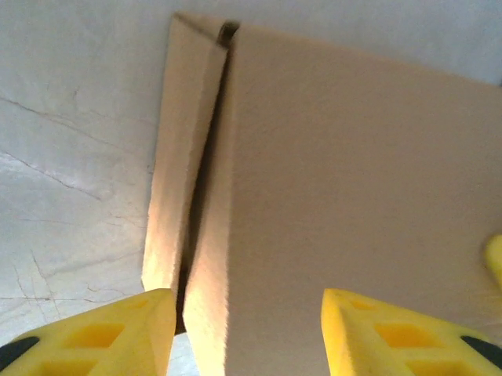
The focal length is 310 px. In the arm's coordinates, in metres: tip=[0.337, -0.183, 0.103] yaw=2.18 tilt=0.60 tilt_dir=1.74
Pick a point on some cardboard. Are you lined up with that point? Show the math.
Cardboard: pixel (351, 172)
Where the gripper would land, going straight down: (166, 183)
Gap right in the picture ≈ 0.061 m
Gap up in the picture ≈ 0.012 m
Picture right, in the arm's axes = (cos(yaw), sin(yaw)) = (cos(2.18), sin(2.18)) = (-0.572, 0.820)
Picture up, in the arm's axes = (-sin(yaw), cos(yaw)) = (-0.820, -0.572)
Move = gap right × picture right + gap up × picture up = 0.061 × (-0.572, 0.820) + 0.012 × (-0.820, -0.572) = (-0.045, 0.043) m
Goal = tip + move = (0.337, -0.183) + (-0.045, 0.043) = (0.292, -0.140) m
Length of the move = √((-0.045)² + 0.043²) = 0.062 m
Lined up (within 0.02 m)? 0.062 ≥ 0.02, so no
